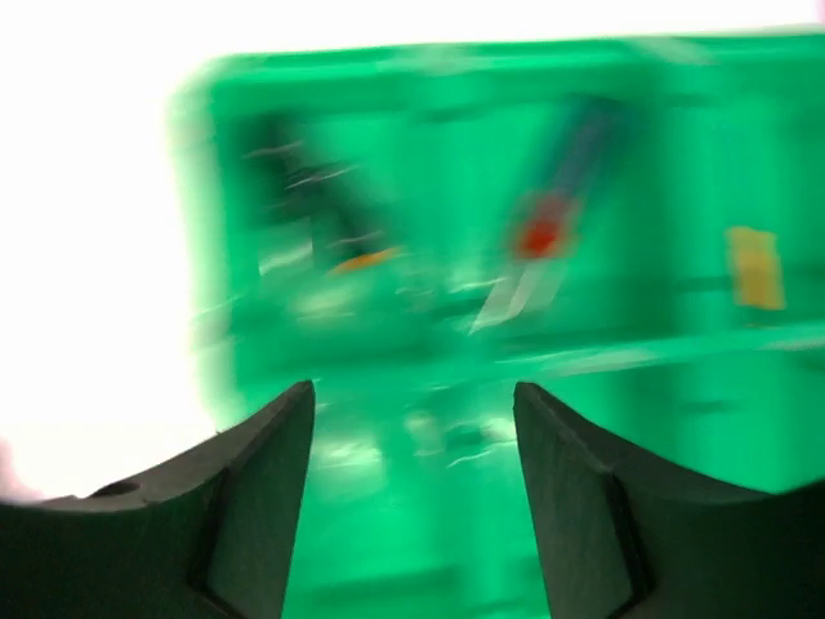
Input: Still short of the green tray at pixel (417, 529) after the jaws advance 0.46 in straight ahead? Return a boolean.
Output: True
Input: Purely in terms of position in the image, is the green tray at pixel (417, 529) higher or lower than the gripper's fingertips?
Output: Lower
